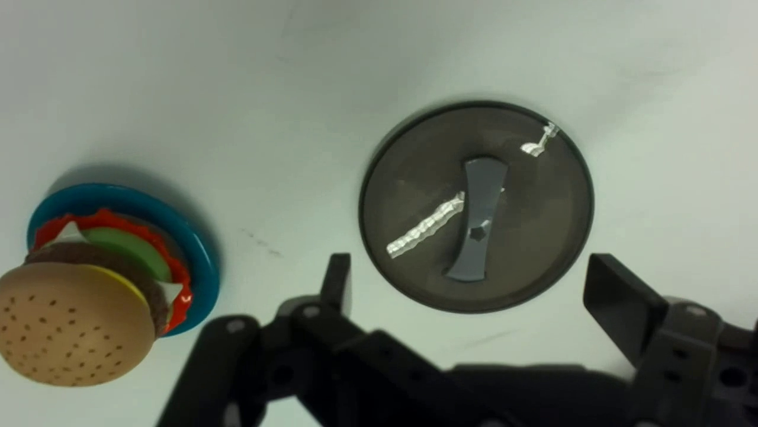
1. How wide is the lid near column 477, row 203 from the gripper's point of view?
about 113 millimetres
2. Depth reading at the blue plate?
about 210 millimetres
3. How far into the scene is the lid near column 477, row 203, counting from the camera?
about 198 millimetres
